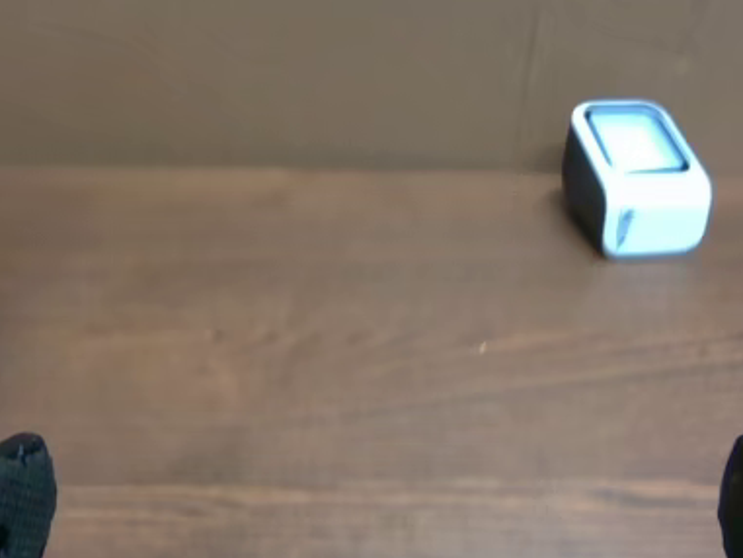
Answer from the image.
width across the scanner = 0.118 meters
